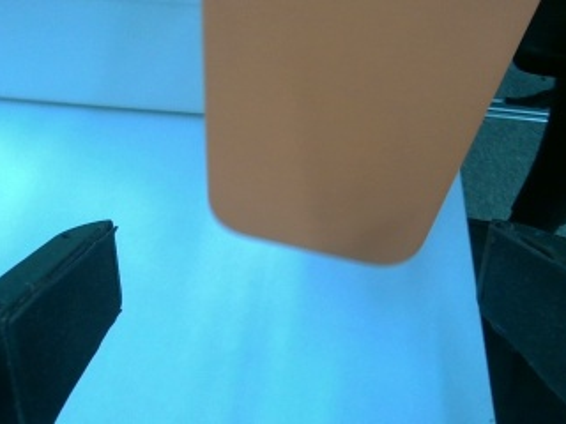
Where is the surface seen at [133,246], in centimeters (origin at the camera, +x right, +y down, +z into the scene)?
(-8.9, 2.1, 22.3)

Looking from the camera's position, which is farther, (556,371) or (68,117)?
(68,117)

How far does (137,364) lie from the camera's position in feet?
0.612

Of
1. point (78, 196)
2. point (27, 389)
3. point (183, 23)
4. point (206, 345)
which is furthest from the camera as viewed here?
point (78, 196)

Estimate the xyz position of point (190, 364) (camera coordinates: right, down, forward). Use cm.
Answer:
(-4.7, 7.6, 18.8)

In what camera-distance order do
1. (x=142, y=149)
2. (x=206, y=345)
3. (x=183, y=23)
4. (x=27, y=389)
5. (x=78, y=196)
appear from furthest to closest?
(x=142, y=149), (x=78, y=196), (x=183, y=23), (x=206, y=345), (x=27, y=389)

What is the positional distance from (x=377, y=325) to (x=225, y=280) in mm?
85

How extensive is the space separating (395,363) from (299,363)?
4.7 centimetres

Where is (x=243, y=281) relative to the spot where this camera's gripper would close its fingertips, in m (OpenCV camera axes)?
(-0.025, 0.033, 0.100)

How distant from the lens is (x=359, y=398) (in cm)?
18.3

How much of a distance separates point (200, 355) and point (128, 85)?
0.188 metres

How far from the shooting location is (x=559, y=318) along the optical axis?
0.074 meters

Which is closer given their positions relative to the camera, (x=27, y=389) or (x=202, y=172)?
(x=27, y=389)

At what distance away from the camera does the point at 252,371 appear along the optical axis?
0.187 metres

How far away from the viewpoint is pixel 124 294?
8.14 inches

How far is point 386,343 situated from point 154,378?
117mm

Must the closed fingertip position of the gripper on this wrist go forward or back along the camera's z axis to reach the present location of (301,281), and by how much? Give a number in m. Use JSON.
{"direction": "forward", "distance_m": 0.101}

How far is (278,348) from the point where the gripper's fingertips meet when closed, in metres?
0.103

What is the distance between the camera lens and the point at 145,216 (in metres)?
0.235

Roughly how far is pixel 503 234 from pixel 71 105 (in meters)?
0.309

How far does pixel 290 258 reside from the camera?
22.2 cm

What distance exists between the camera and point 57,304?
65 mm

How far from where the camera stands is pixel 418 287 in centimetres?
21.5

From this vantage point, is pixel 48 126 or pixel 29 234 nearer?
pixel 29 234

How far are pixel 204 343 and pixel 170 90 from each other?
170mm

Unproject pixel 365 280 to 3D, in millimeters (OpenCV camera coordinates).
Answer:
(45, 38, 216)

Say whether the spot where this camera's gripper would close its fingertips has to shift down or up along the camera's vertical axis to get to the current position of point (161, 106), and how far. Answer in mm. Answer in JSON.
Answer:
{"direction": "up", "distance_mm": 84}
